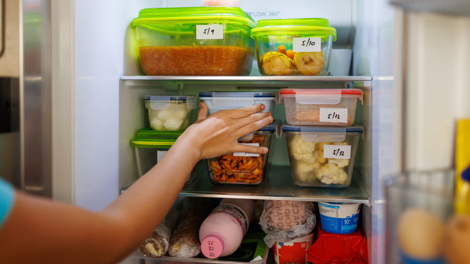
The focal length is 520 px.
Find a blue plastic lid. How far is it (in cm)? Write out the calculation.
Position in the image: (322, 128)
Opposite edges: (282, 128), (363, 129)
Size in the image = sqrt((363 - 282)^2 + (129 - 128)^2) = 81 px
True size: about 14.9 cm
Depth = focal length * true size / size in the image = 520 * 14.9 / 81 = 95.7 cm
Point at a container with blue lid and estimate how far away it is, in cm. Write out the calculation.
Position in the image: (322, 154)
Opposite edges: (288, 154), (355, 155)
Size in the image = sqrt((355 - 288)^2 + (155 - 154)^2) = 67 px
True size: about 12.3 cm
Depth = focal length * true size / size in the image = 520 * 12.3 / 67 = 95.5 cm
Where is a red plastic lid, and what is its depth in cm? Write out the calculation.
Position in the image: (322, 91)
Opposite edges: (279, 91), (361, 91)
Size in the image = 361 - 279 = 82 px
True size: about 14.9 cm
Depth = focal length * true size / size in the image = 520 * 14.9 / 82 = 94.5 cm
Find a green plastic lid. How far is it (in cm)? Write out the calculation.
Position in the image: (193, 16)
Opposite edges: (132, 21), (250, 16)
Size in the image = sqrt((250 - 132)^2 + (21 - 16)^2) = 118 px
True size: about 22.1 cm
Depth = focal length * true size / size in the image = 520 * 22.1 / 118 = 97.4 cm
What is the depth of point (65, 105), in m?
0.817
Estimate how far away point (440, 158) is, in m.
0.605
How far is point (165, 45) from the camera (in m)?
0.987
